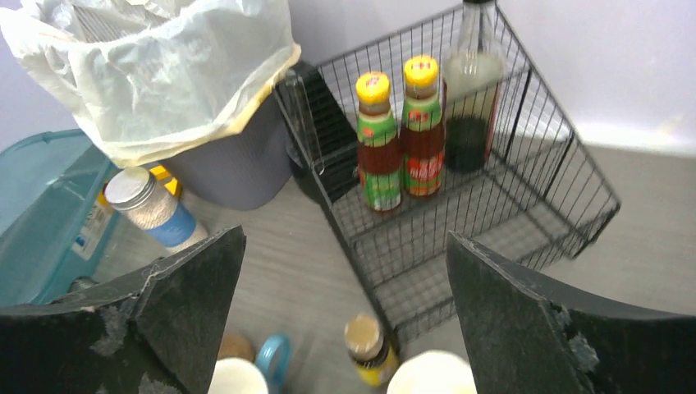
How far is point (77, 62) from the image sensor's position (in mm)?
323

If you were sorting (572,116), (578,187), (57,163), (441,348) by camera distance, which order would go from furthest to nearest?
(57,163) → (572,116) → (578,187) → (441,348)

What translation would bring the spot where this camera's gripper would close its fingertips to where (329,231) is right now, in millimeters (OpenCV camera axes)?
(-27, 31, 366)

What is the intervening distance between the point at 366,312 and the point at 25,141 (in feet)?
2.21

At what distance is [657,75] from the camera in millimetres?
456

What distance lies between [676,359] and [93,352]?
93 millimetres

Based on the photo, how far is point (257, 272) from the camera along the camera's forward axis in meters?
0.50

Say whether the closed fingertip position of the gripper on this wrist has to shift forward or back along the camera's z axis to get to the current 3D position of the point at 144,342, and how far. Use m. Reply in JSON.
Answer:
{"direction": "back", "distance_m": 0.070}

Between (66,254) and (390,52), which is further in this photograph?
(390,52)

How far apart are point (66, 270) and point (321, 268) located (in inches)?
13.75

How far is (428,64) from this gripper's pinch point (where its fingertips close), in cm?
25.3

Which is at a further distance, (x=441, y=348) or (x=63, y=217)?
(x=63, y=217)

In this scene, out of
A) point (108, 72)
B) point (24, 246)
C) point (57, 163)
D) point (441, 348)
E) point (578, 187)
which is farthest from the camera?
point (57, 163)

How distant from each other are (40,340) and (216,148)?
1.374 ft

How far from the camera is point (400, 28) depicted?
534mm

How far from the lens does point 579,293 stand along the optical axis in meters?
0.08

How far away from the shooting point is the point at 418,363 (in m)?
0.29

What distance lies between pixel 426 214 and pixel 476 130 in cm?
13.7

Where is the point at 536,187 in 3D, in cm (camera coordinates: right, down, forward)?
(26.3, -1.5, 49.8)

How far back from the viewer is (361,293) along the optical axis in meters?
0.45

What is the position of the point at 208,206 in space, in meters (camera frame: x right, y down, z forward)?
(-0.233, 0.014, 0.582)

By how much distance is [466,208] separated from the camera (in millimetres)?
498

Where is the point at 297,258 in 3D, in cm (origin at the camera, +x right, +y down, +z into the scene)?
(-7.4, 8.4, 49.9)

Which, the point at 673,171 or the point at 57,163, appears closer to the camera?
the point at 673,171

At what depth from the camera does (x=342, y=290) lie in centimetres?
46.0

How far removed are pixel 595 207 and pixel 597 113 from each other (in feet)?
0.51

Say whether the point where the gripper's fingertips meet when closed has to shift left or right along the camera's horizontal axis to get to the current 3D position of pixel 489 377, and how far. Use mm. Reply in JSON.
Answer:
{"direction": "right", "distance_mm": 44}
